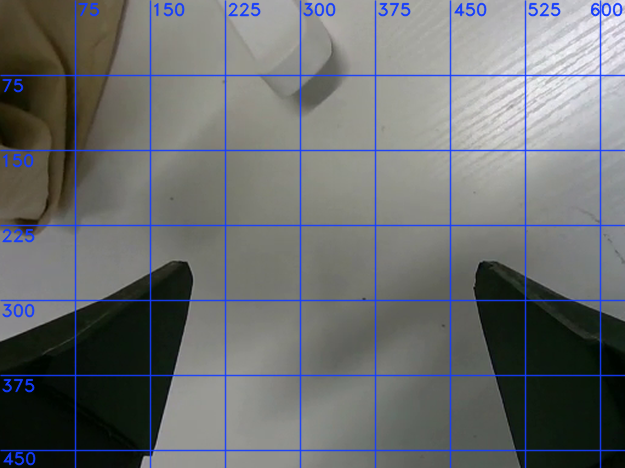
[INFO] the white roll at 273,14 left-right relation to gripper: Left.
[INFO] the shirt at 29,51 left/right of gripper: Left.
